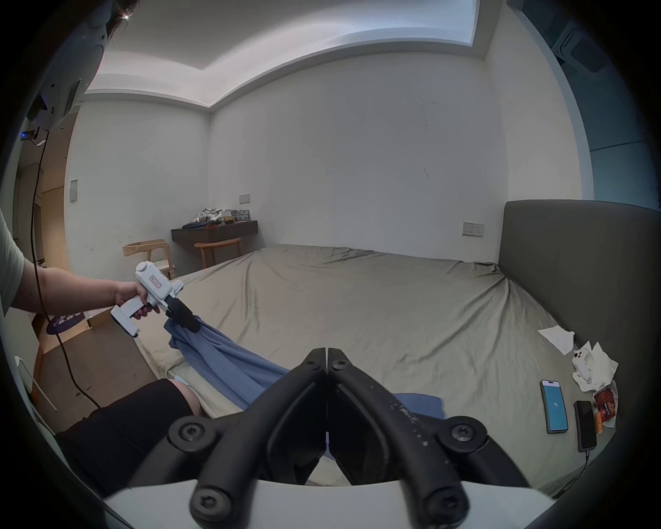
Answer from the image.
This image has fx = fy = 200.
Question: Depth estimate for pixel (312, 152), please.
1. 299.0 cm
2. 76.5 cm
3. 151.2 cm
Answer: 3

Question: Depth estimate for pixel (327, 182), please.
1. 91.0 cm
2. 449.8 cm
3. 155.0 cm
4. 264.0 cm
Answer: 3

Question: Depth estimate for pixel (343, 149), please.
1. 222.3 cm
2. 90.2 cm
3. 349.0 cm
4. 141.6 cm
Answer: 4

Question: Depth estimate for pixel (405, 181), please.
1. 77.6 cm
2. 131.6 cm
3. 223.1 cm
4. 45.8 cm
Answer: 2

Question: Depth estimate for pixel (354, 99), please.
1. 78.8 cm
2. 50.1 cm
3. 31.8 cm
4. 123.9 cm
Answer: 4

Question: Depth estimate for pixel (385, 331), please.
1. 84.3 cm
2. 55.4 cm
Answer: 2

